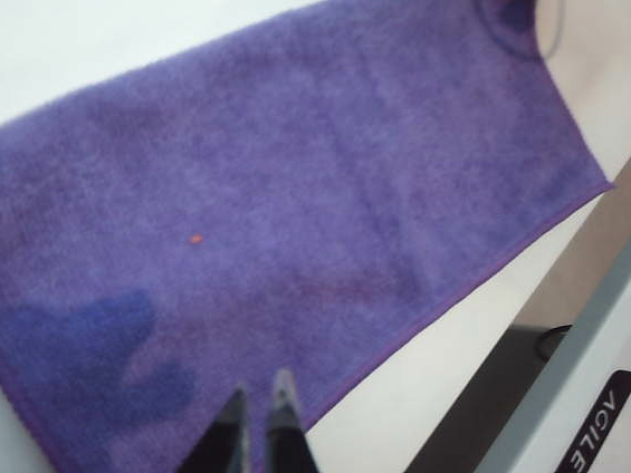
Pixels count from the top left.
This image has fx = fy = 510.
> Please estimate how far the cloth seen at (281,194) lies ahead of the gripper tips along its pointing axis.
About 4.6 inches
